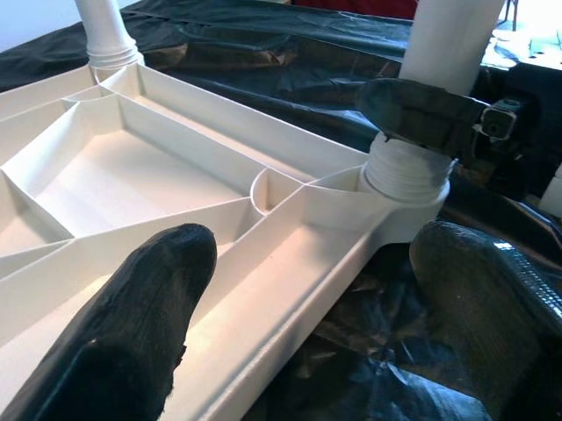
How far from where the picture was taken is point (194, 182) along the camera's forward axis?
252 millimetres

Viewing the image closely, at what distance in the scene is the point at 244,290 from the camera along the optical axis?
0.19m

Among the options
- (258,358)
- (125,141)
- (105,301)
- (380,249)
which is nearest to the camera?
(105,301)

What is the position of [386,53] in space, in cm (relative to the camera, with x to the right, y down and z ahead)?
(11.1, -17.8, 40.2)

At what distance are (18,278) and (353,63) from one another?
0.35 meters

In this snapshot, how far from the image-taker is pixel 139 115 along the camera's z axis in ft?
0.93

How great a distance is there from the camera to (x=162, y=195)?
9.54 inches

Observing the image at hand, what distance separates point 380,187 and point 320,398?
0.11 meters

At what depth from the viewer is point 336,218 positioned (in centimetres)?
21.4

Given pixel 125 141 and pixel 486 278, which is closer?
pixel 486 278

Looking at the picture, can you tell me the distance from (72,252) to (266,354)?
106mm

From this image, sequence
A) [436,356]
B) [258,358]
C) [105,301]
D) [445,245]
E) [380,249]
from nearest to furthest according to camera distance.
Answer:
[105,301] < [445,245] < [258,358] < [436,356] < [380,249]

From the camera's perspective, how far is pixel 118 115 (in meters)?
0.29

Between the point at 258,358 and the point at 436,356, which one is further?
the point at 436,356

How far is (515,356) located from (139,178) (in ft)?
0.81

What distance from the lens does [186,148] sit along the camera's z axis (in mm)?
267

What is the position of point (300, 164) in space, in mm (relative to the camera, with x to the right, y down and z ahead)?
(9, -34, 262)

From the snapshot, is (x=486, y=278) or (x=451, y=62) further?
(x=451, y=62)

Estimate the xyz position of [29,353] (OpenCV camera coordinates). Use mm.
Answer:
(-113, 62, 154)

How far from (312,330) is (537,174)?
0.12m

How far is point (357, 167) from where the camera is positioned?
0.22 m

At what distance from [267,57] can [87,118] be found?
0.679 ft

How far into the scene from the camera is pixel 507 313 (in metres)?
0.07
